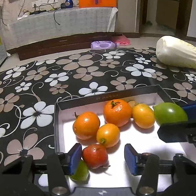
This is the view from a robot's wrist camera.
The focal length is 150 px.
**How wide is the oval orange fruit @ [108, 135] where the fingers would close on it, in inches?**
Approx. 1.2 inches

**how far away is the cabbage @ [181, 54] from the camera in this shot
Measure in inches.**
Approx. 13.2 inches

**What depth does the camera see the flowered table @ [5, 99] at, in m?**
Approx. 0.288 metres

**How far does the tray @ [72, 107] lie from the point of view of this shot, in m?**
Approx. 0.222 metres

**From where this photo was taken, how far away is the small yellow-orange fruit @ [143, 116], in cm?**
Approx. 20.3 centimetres

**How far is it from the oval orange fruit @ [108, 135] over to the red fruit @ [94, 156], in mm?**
Approx. 32 millimetres

